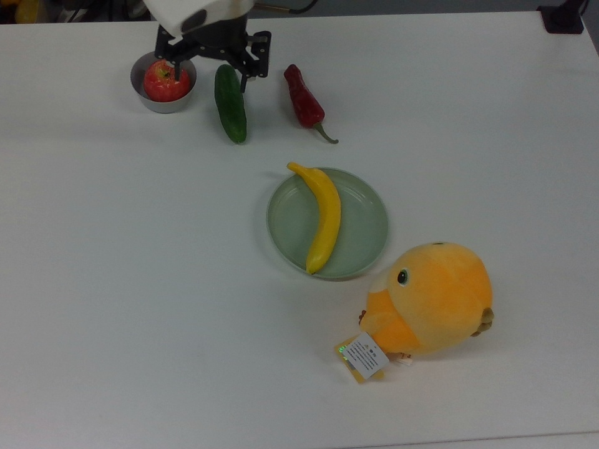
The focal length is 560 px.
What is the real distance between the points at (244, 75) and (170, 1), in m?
0.185
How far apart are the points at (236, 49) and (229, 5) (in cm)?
10.8
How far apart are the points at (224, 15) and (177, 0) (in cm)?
5.7
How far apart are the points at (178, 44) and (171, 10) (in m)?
0.159
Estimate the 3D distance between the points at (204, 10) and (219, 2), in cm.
1.7
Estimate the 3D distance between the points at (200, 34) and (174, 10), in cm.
7.7
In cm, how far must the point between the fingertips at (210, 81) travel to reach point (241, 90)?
4.7
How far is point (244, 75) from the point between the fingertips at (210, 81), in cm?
6.3
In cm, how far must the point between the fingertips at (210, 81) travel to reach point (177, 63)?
6.4
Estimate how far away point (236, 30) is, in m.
0.650
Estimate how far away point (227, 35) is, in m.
0.650
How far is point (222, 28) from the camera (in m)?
0.637
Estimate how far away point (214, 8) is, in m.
0.592
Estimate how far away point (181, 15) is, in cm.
57.9
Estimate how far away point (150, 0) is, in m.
0.590
